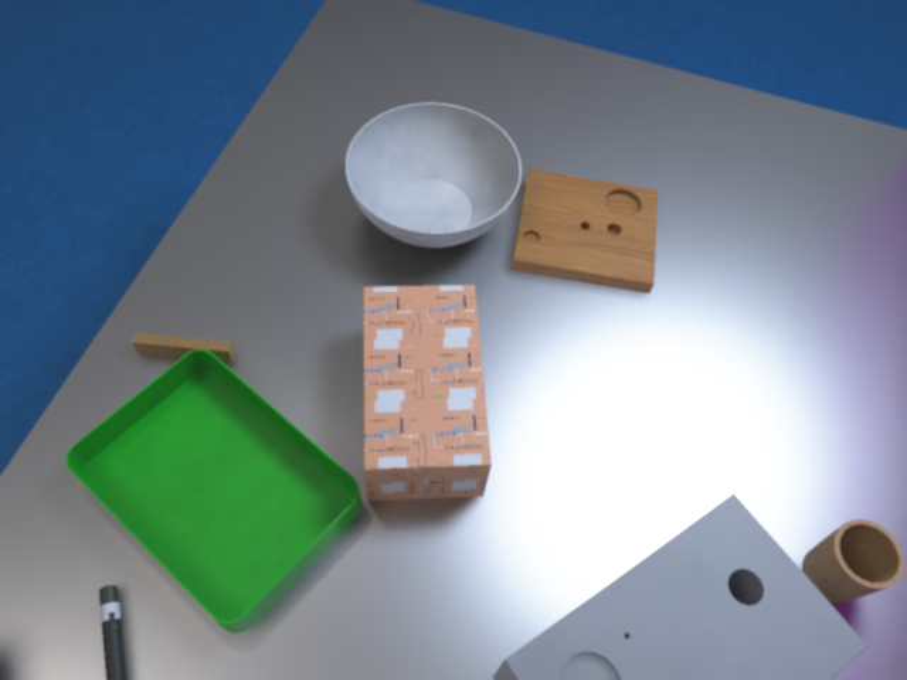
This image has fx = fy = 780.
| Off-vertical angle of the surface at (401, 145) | 35 deg |
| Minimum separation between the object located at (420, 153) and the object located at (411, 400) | 2 inches |
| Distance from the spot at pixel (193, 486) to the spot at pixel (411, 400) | 8 inches |
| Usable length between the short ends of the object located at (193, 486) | 8 inches |
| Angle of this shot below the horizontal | 59 deg |
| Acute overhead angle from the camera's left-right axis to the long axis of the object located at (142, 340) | 4 deg |
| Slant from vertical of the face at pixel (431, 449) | 90 deg |
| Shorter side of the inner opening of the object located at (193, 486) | 6 inches |
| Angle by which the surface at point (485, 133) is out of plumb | 17 deg |
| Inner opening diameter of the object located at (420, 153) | 7 inches |
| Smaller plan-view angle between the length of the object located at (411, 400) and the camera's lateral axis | 86 deg |
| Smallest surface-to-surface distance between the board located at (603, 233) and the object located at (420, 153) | 1 inch |
